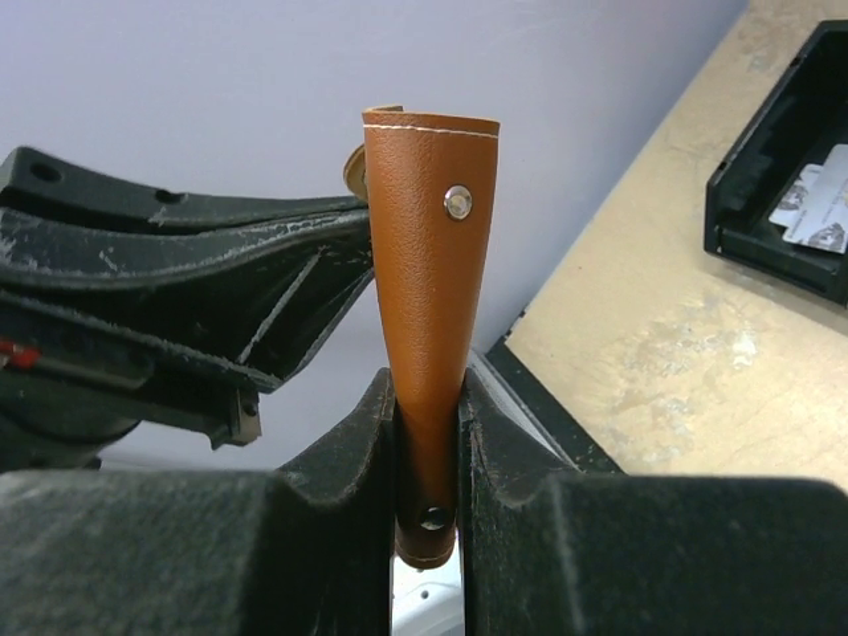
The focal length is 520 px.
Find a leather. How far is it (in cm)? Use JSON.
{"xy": [428, 255], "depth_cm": 10.4}
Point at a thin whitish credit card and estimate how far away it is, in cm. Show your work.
Location: (787, 211)
Edge pixels: (777, 224), (819, 166)
Span in the image = sqrt((819 - 777)^2 + (224 - 166)^2) = 72 px
Real span ≈ 5.5 cm
Distance = focal length * real span / span in the image = 520 * 5.5 / 72 = 39.7 cm
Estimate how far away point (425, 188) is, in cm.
10.0
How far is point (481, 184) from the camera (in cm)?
10.5
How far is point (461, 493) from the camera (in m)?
0.093
